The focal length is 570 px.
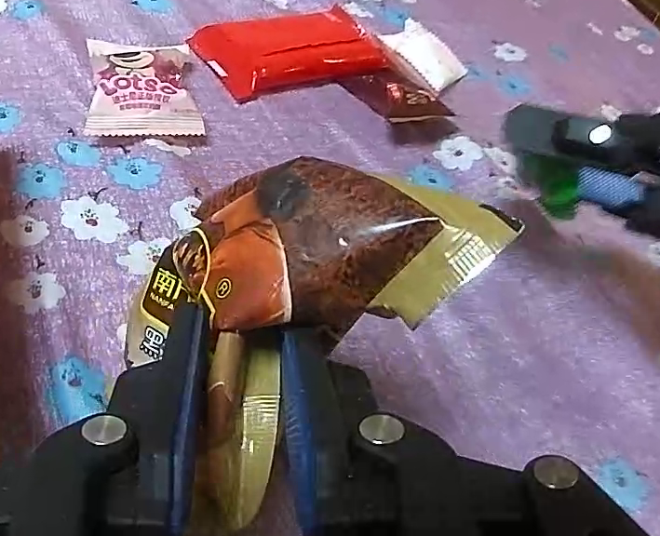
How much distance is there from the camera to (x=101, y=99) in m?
0.225

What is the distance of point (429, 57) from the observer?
13.35 inches

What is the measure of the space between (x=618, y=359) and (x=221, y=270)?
0.205 meters

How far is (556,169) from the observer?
8.15 inches

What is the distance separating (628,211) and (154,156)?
21.2 cm

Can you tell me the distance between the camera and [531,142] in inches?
7.94

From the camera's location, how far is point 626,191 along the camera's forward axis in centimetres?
22.3

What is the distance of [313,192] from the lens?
0.420 ft

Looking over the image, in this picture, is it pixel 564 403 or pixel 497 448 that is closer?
pixel 497 448

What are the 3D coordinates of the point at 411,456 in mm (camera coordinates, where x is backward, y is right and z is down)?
(-79, 12, 27)

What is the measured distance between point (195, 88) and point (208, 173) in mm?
63

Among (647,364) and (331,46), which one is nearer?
(647,364)

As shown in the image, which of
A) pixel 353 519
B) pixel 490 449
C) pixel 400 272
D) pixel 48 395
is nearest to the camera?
pixel 353 519

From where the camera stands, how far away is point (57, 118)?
0.765 feet

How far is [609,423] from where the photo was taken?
0.217m

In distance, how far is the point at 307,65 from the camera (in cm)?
29.7

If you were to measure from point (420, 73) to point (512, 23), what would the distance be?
194 millimetres

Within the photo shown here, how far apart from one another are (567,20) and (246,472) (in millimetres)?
550

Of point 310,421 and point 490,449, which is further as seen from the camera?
point 490,449

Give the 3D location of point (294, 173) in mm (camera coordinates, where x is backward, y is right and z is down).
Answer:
(-133, -8, -22)

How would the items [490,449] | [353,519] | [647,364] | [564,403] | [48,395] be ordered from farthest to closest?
[647,364] > [564,403] > [490,449] > [48,395] > [353,519]

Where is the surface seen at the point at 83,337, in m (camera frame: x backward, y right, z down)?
(-0.177, -0.080, 0.025)
